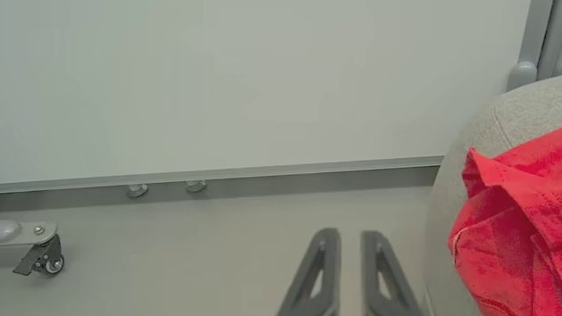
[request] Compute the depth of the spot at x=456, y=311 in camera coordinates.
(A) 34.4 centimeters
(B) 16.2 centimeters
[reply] A
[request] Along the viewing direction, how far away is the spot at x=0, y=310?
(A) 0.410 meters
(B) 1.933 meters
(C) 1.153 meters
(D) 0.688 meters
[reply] D
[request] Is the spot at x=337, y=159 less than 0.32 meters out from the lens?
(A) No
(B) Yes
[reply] A
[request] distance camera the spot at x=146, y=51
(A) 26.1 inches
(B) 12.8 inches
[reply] A
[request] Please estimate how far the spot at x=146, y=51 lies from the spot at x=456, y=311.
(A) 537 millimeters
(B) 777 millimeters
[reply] A
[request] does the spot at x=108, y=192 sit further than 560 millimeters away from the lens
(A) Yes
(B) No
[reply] A
